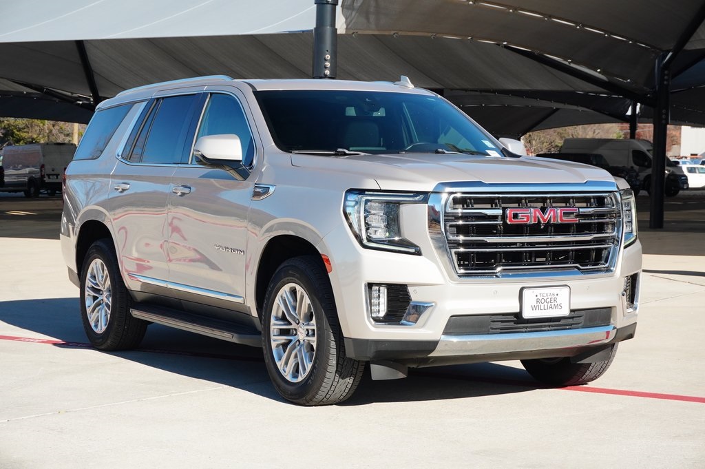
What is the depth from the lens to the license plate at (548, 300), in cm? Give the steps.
Edge pixels: (520, 303), (570, 301)
Physical size across the view ≈ 26.0 cm
Size in pixels = √((570 − 520)² + (303 − 301)²) = 50 px
Focal length ≈ 1410 px
Distance from the camera = focal length × physical size ÷ size in pixels = 1410 × 26.0 ÷ 50 = 733.2 cm
